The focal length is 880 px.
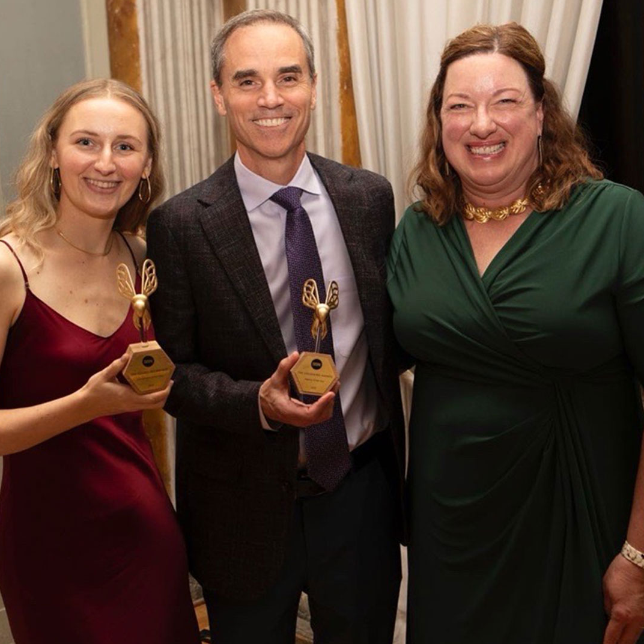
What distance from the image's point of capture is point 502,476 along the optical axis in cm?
186

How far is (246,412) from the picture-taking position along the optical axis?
181 centimetres

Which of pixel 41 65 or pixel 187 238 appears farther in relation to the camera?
pixel 41 65

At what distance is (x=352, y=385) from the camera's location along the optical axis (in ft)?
6.57

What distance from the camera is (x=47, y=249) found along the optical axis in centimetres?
189

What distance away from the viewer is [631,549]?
179 centimetres

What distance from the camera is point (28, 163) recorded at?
1.96 metres

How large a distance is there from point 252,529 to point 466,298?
687 millimetres

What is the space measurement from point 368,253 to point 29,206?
75cm

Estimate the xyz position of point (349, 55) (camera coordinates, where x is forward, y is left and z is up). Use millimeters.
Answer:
(3085, -96, 932)

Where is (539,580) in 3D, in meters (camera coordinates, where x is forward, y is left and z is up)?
(1.88, -0.46, -0.55)

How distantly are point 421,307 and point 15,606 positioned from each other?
1084mm

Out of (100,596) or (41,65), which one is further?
(41,65)

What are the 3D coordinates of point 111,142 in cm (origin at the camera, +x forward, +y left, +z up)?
(190, 45, 39)

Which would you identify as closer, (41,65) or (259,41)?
(259,41)

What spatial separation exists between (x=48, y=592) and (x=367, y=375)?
839 mm

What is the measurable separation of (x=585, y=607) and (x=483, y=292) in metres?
0.69

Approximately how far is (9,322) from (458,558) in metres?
1.07

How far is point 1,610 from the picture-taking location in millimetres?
3109

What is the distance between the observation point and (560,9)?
97.8 inches

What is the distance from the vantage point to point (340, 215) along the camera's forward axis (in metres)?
1.99
